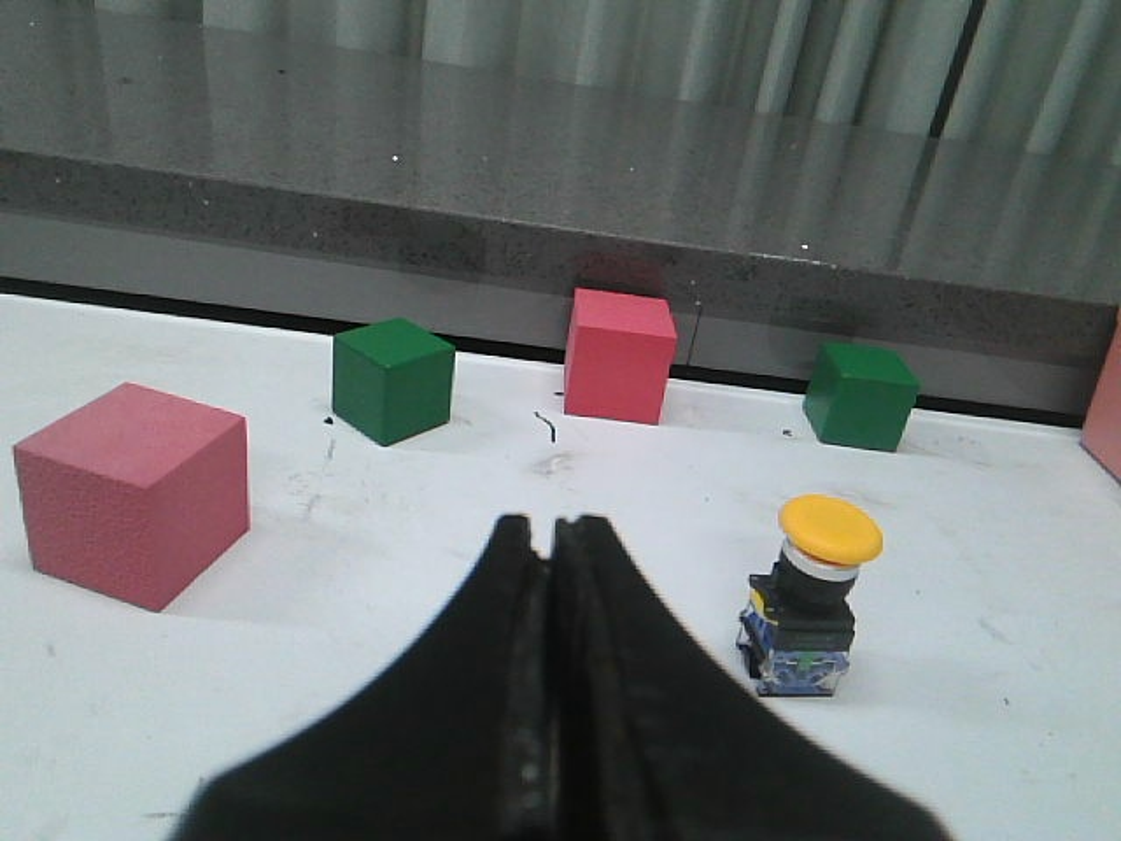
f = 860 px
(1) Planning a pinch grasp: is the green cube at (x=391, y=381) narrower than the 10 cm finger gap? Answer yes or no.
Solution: Yes
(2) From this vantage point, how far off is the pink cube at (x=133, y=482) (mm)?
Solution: 311 mm
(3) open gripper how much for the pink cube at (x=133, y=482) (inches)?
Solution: 3.7 in
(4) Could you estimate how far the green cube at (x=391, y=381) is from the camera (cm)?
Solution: 44.7 cm
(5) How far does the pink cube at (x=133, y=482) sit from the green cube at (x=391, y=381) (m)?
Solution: 0.155 m
